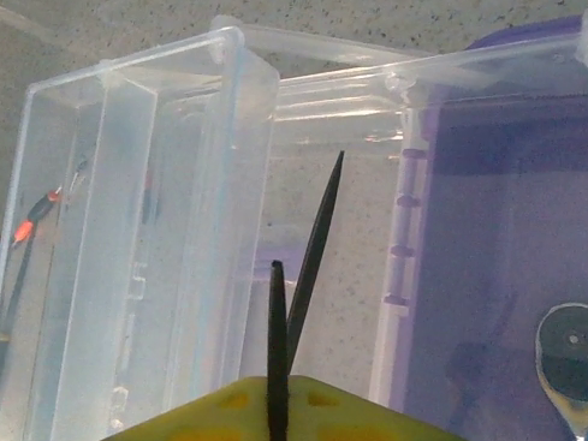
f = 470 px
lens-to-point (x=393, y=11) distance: 242 mm
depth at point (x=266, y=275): 262 mm
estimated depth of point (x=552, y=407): 177 mm
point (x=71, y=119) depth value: 194 mm
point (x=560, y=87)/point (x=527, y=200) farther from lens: point (x=527, y=200)
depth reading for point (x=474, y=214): 203 mm
